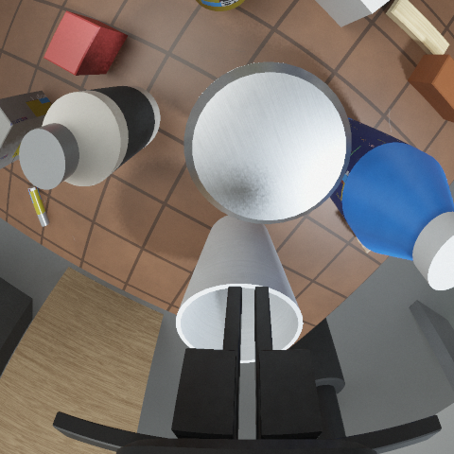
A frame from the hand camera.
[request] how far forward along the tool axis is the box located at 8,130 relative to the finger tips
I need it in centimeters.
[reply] 6.9
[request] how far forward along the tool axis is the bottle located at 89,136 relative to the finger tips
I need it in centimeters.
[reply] 3.9
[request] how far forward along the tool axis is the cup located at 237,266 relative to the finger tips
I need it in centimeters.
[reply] 4.7
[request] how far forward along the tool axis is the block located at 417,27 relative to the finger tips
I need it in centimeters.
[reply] 13.0
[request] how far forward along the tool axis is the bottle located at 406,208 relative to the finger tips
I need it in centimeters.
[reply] 0.9
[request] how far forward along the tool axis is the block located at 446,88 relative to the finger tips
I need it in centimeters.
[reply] 10.5
